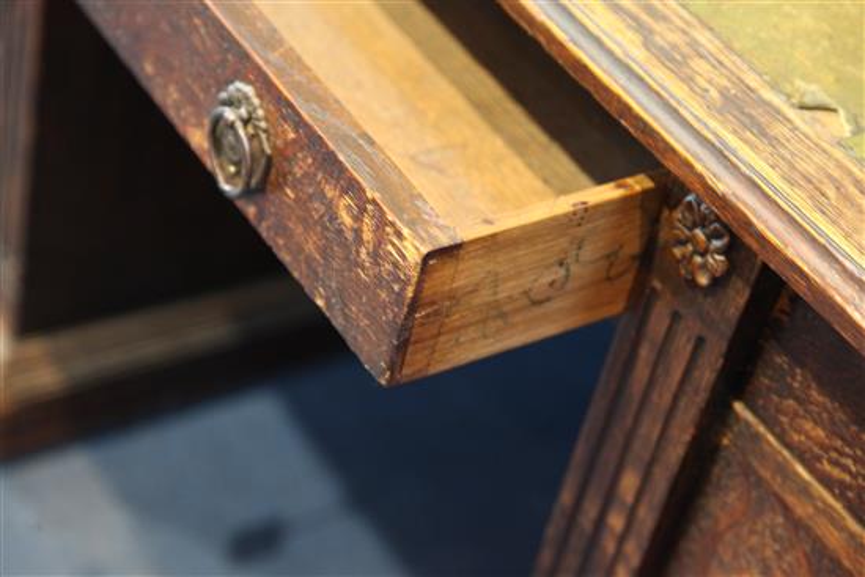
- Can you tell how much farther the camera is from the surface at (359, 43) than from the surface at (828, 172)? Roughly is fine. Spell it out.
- Twenty centimetres
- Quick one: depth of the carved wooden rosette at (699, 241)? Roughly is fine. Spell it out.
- One hundred six centimetres
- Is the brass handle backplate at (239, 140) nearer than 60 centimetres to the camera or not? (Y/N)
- N
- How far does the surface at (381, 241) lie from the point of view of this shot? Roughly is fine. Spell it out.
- One hundred three centimetres
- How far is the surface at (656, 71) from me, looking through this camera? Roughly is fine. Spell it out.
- One hundred three centimetres
